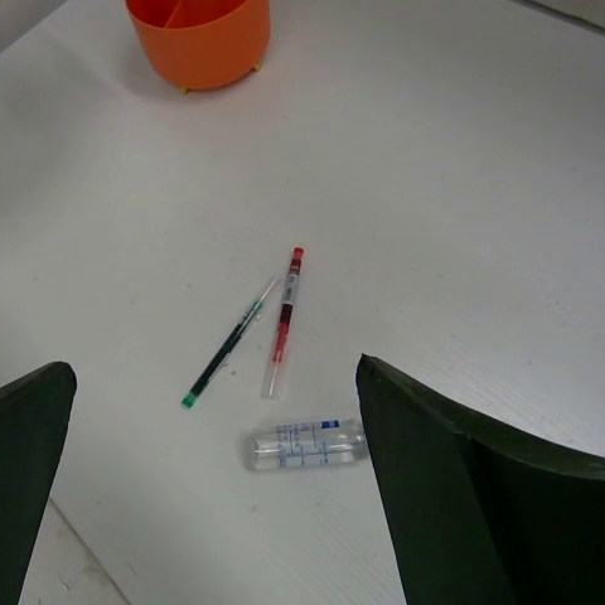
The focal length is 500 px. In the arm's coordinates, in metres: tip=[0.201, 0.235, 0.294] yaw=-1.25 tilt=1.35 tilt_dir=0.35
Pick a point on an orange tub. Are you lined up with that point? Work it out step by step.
Orange tub: pixel (202, 44)
Where the gripper would land if lowered straight down: (285, 486)
Offset right in the picture ≈ -0.051 m
Offset up in the picture ≈ 0.411 m
Picture right, in the arm's axes = (cos(yaw), sin(yaw)) = (cos(-1.25), sin(-1.25)) = (0.315, -0.949)
Picture up, in the arm's axes = (-sin(yaw), cos(yaw)) = (0.949, 0.315)
Move = offset right · picture right + offset up · picture up = -0.051 · (0.315, -0.949) + 0.411 · (0.949, 0.315) = (0.374, 0.178) m
Goal = tip + move = (0.201, 0.235) + (0.374, 0.178) = (0.575, 0.413) m
Distance to move = √(0.374² + 0.178²) = 0.414 m
Lined up (within 0.02 m)? 0.414 ≥ 0.02, so no
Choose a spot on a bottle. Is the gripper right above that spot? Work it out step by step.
Bottle: pixel (328, 441)
Where the gripper would land if lowered straight down: (285, 486)
Offset right in the picture ≈ 0.035 m
Offset up in the picture ≈ 0.026 m
Picture right, in the arm's axes = (cos(yaw), sin(yaw)) = (cos(-1.25), sin(-1.25)) = (0.315, -0.949)
Picture up, in the arm's axes = (-sin(yaw), cos(yaw)) = (0.949, 0.315)
Move = offset right · picture right + offset up · picture up = 0.035 · (0.315, -0.949) + 0.026 · (0.949, 0.315) = (0.036, -0.025) m
Goal = tip + move = (0.201, 0.235) + (0.036, -0.025) = (0.237, 0.210) m
Distance to move = √(0.036² + (-0.025)²) = 0.044 m
Lined up (within 0.02 m)? 0.044 ≥ 0.02, so no
